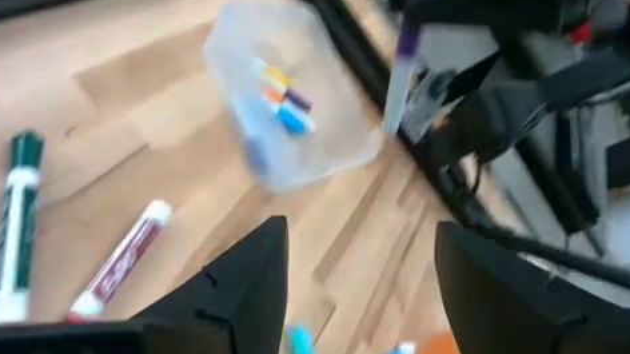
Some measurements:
- Would a straight-line move of 100 mm from the gripper's fingertips be too short to reach the red-lettered marker at (x=88, y=306)?
- yes
- Using the teal-capped marker at (x=18, y=226) as the origin, is the red-lettered marker at (x=88, y=306) up or down along the image's vertical axis?
- down
- quick check: gripper to the left of the teal-capped marker at (x=18, y=226)?
- no
